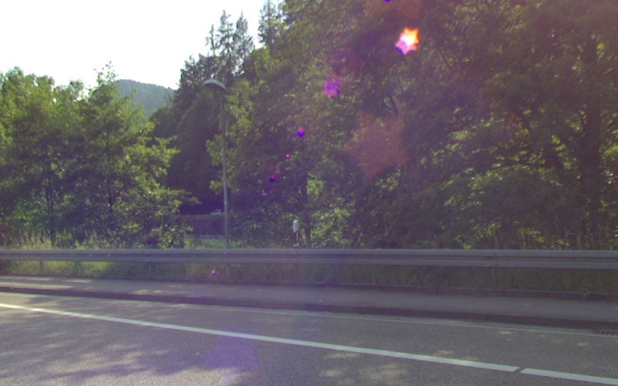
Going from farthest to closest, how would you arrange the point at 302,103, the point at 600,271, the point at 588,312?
the point at 302,103 > the point at 600,271 > the point at 588,312

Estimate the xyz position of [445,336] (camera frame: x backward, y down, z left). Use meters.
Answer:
(-9.25, 1.92, -1.85)

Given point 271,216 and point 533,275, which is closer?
point 533,275

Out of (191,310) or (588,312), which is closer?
(588,312)

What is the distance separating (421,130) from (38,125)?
16.5m

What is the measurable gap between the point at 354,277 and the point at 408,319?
9.06ft

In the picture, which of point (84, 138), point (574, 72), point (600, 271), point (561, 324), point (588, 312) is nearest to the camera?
point (561, 324)

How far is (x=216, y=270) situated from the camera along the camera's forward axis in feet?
49.5

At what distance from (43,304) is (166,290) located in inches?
103

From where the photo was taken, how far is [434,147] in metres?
14.9

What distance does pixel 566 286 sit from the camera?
38.3 ft

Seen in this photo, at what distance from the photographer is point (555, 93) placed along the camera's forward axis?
14.2m

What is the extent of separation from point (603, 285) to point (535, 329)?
2184 millimetres

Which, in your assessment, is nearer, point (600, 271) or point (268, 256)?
point (600, 271)

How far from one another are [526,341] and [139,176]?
1857 cm

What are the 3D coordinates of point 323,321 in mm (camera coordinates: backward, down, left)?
(-10765, 2038, -225)

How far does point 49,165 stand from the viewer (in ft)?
82.1

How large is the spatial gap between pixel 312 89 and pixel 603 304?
39.7 ft

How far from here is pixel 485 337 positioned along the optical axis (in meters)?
9.13

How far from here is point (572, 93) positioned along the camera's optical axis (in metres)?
13.7

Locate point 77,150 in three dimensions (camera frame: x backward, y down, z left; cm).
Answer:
(-2485, -165, 904)

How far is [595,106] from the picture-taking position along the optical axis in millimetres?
15103

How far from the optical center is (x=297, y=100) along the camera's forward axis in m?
21.2
